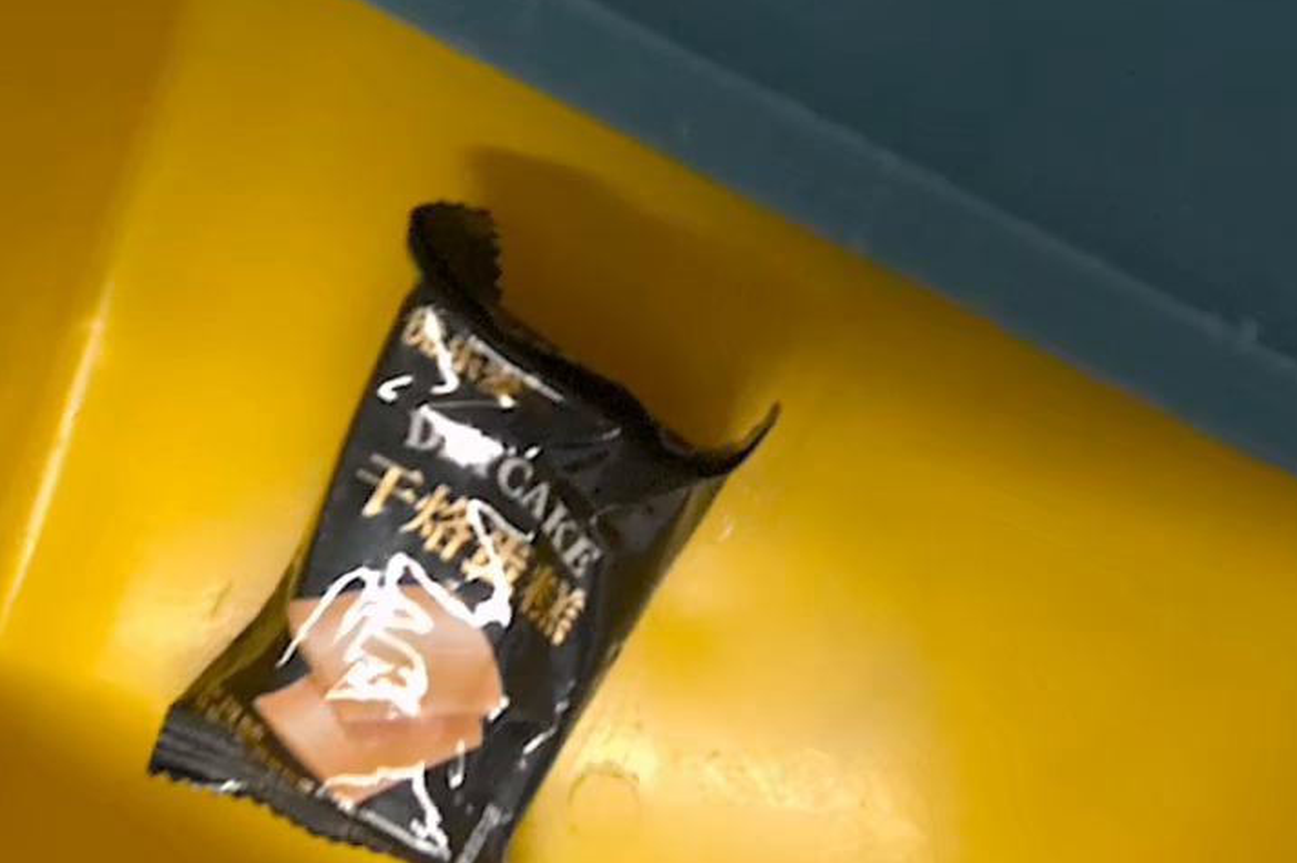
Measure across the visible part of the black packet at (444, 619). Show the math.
Actual size ≈ 7.3 cm
Opposite edges: (337, 840), (571, 360)
Size in the image = √((571 − 337)² + (840 − 360)²) = 534 px
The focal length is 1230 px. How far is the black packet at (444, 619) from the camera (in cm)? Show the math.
Depth = focal length × actual size ÷ size in the image = 1230 × 7.3 ÷ 534 = 16.8 cm
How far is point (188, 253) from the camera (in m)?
0.174
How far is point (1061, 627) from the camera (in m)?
0.170
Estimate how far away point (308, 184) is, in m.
0.169
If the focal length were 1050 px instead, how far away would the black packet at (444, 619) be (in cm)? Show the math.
Depth = focal length × actual size ÷ size in the image = 1050 × 7.3 ÷ 534 = 14.4 cm
